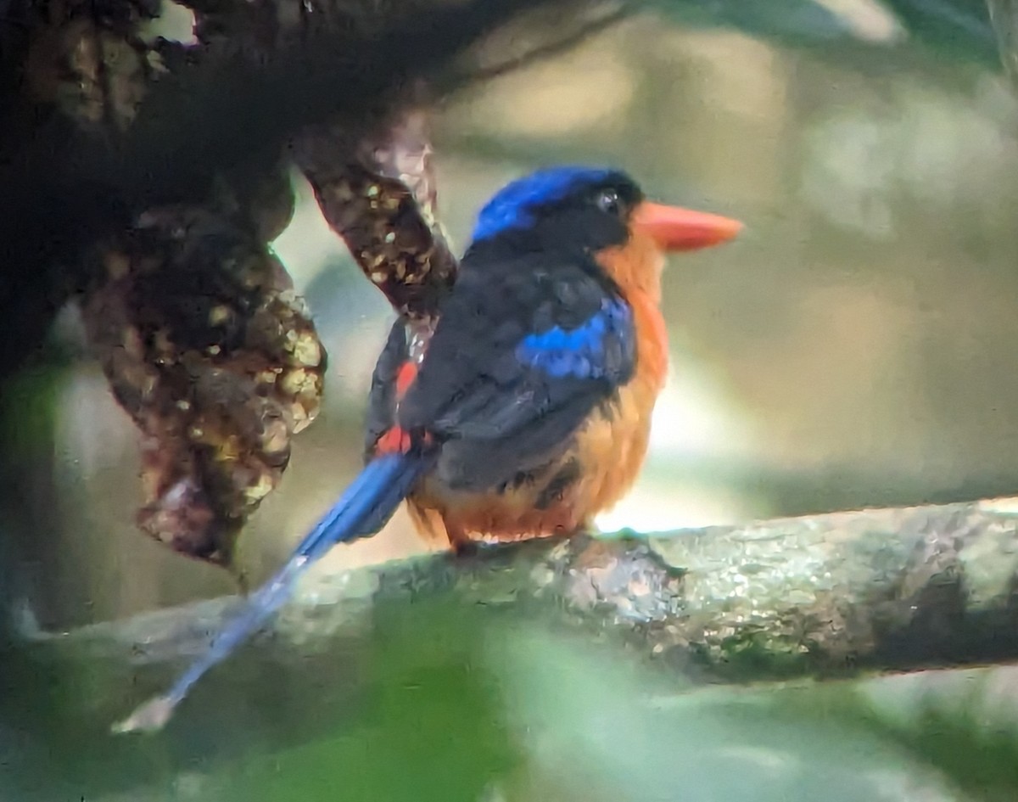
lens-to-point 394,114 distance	20in
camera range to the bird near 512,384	19in
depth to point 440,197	20in
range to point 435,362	20in
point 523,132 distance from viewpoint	20in
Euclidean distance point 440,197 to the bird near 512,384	3in
